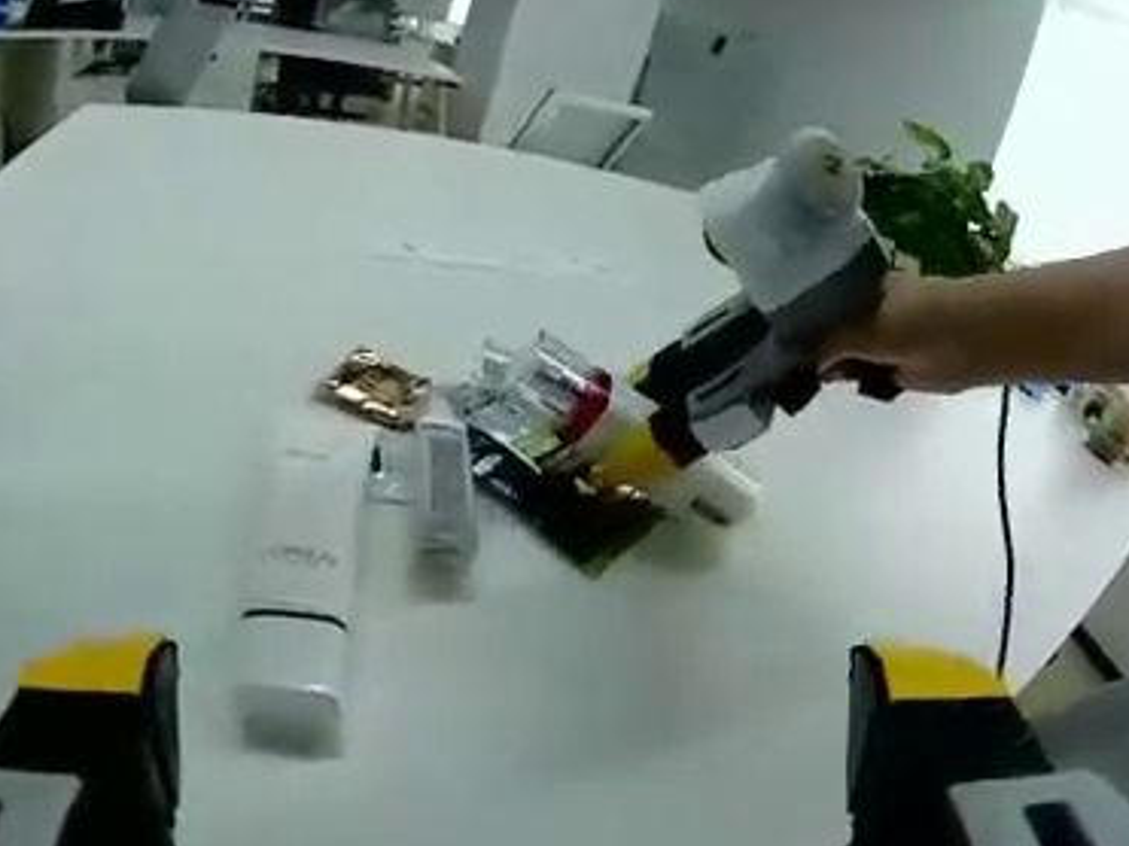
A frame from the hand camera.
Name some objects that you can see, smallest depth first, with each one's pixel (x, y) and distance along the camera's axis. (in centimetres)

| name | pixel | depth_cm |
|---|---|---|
| small white tube | [445, 506] | 29.6 |
| black packet | [588, 524] | 35.1 |
| small white tube | [716, 491] | 35.3 |
| gold foil packet | [366, 384] | 40.6 |
| green potted plant | [938, 214] | 84.0 |
| gray chair | [567, 126] | 136.5 |

